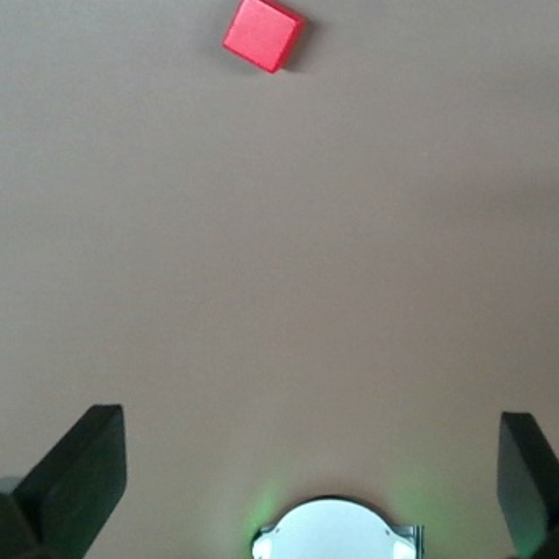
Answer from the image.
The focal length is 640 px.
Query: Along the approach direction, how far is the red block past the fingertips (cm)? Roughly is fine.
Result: It's 37 centimetres.
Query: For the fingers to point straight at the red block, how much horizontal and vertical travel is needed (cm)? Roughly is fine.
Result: Needs 6 centimetres left and 18 centimetres up to point at the red block.
